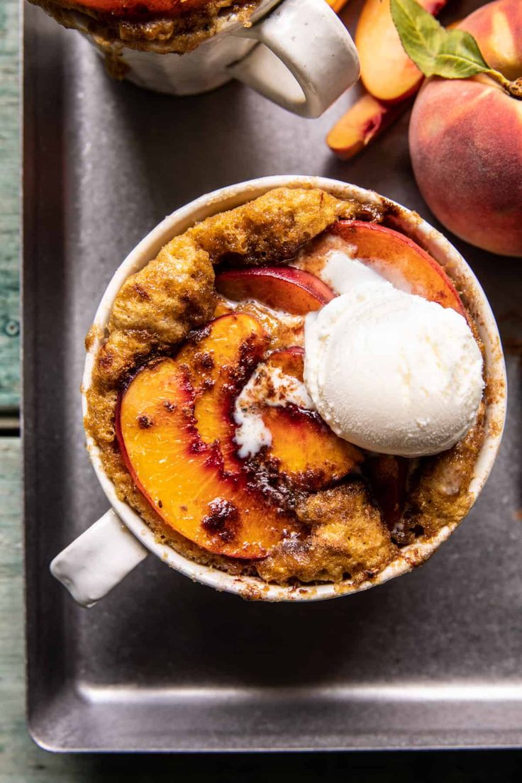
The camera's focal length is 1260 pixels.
Q1. Let me know whether the white ceramic mug near (x=138, y=539) exceeds 6.1 centimetres in width. Return a boolean.
A1. true

Q2. How broad is the scoop of vanilla ice cream? Tell me briefly.
A2. The breadth of the scoop of vanilla ice cream is about 5 centimetres.

Q3. The golden brown cobbler crust near (x=191, y=307): how wide? Tell me briefly.
A3. The physical width of the golden brown cobbler crust near (x=191, y=307) comes out to 10 centimetres.

Q4. Distance of the peach cobbler near (x=292, y=391) from the lens? Tell me briefly.
A4. Measured from the camera, the peach cobbler near (x=292, y=391) is 32 centimetres away.

Q5. Would you mind estimating how wide the peach cobbler near (x=292, y=391) is? Tell me briefly.
A5. The real width of the peach cobbler near (x=292, y=391) is roughly 10 centimetres.

